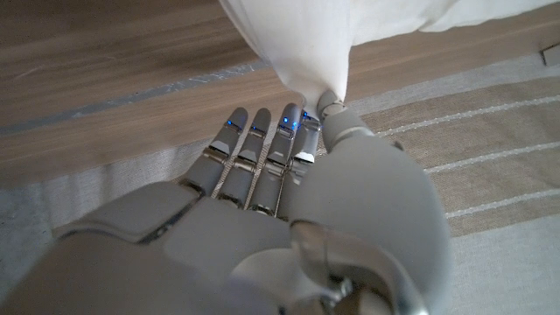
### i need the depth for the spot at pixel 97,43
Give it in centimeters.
about 13.0 centimeters

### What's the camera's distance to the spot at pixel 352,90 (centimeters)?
about 39.5 centimeters

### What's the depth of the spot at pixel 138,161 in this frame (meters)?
about 0.465 meters

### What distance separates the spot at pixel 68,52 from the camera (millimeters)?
about 131 millimeters

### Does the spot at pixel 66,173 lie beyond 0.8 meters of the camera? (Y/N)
N

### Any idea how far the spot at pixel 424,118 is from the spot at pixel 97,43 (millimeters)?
about 592 millimeters

